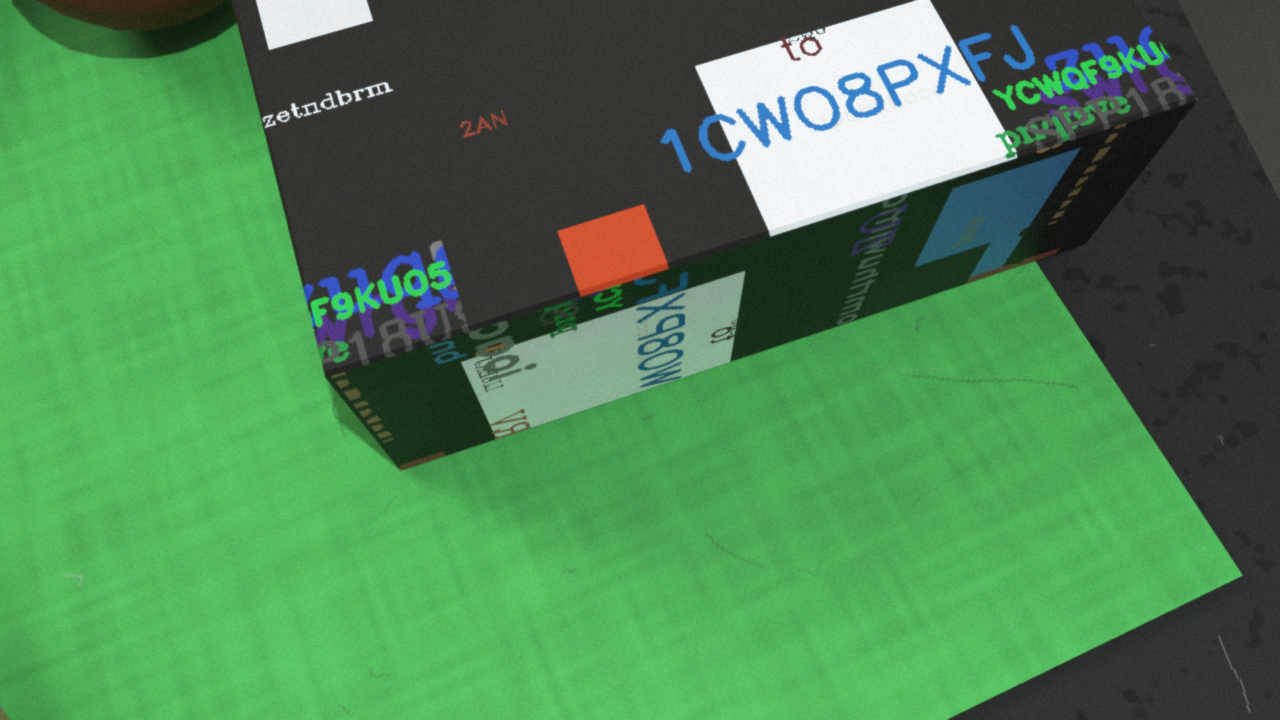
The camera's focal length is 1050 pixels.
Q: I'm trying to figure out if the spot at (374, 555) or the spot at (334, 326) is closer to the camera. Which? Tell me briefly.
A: The spot at (334, 326) sits closer.
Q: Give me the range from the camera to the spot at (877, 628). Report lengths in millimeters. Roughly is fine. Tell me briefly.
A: Roughly 214mm.
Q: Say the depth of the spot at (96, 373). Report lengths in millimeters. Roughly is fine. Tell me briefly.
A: About 238mm from the camera.
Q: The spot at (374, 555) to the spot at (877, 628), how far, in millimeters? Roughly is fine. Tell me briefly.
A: roughly 106mm
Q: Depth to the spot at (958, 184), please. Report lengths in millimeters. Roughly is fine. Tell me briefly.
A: About 192mm from the camera.
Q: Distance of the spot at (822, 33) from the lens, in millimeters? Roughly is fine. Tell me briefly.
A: It's about 201mm away.
